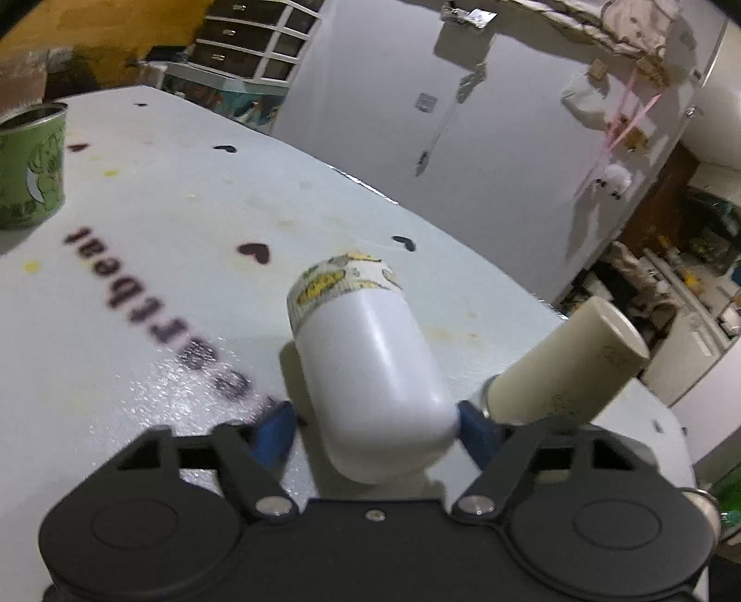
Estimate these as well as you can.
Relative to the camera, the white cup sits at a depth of 13 cm.
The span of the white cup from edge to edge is 5 cm.
